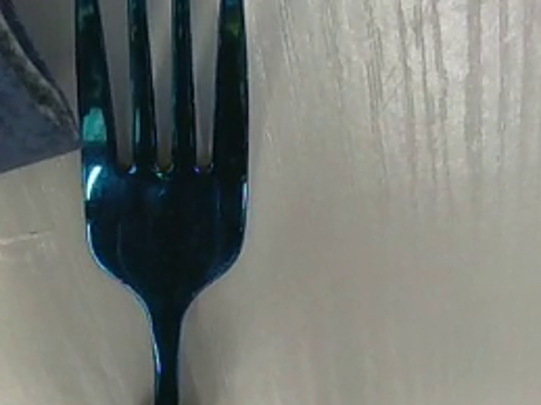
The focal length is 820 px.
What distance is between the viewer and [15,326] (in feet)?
0.426

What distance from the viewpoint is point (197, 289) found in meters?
0.124

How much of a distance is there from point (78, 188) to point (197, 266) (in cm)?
2.1

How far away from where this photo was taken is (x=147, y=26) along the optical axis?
109 mm

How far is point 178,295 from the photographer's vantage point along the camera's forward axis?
0.124 m

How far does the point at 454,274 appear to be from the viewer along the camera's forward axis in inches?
5.22

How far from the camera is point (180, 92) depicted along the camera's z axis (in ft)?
0.367

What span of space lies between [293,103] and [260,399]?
5.4cm

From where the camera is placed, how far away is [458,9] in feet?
0.372

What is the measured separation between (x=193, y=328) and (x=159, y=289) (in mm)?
13

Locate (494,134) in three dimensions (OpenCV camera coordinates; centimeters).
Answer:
(3.1, -0.9, 12.2)

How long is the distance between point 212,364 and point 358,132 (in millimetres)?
46

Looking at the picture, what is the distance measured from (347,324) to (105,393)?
0.043 metres

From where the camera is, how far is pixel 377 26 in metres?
0.113

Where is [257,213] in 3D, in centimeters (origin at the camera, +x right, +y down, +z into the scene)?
(-0.2, 0.2, 12.4)

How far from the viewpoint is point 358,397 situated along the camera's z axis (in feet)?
0.469

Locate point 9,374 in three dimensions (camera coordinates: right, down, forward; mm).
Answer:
(-45, 29, 134)

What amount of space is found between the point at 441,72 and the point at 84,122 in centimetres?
4.9
